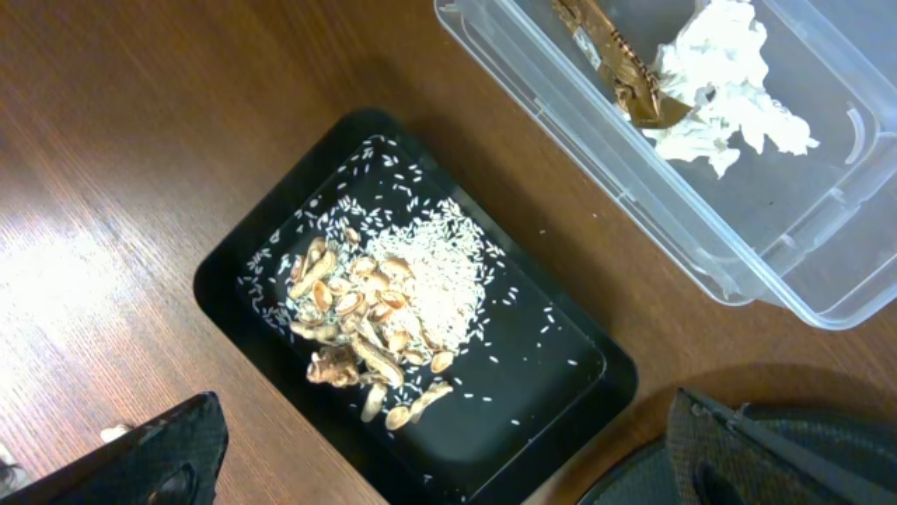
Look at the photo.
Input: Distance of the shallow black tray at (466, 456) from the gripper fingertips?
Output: Around 276 millimetres, I'd say.
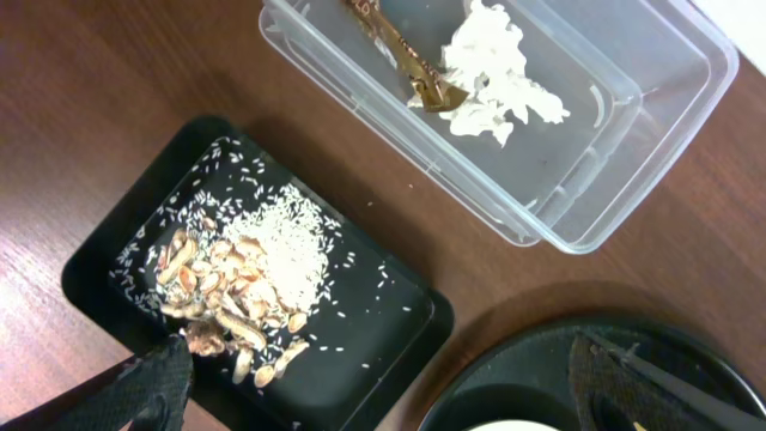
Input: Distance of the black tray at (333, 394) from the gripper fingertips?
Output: Around 284 millimetres, I'd say.
